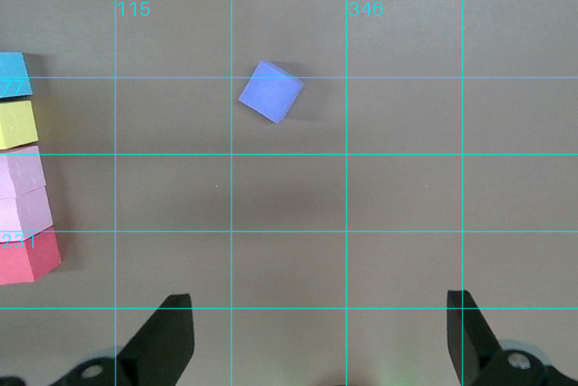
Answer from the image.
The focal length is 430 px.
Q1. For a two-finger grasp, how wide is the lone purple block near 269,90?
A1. About 63 millimetres

